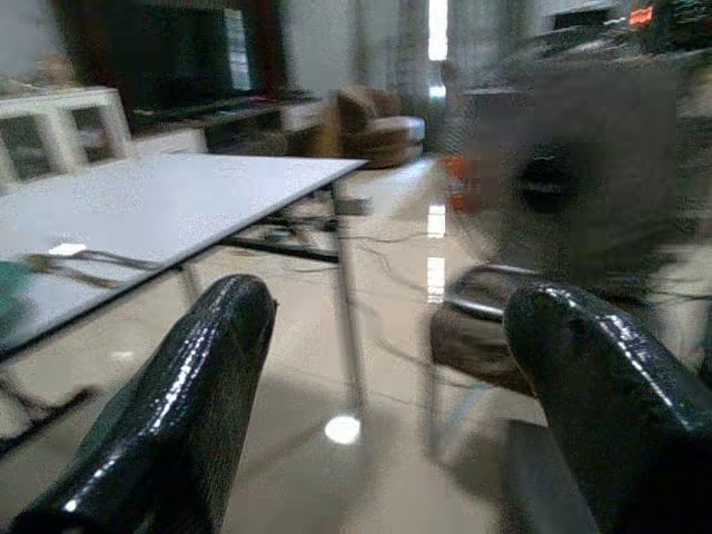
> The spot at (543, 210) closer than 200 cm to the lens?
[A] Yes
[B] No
A
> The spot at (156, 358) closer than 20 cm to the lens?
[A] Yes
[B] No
A
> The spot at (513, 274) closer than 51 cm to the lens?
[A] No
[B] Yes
A
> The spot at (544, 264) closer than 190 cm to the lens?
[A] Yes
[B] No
A
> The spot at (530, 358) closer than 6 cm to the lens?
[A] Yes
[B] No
B
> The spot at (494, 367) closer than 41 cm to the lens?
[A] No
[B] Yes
A
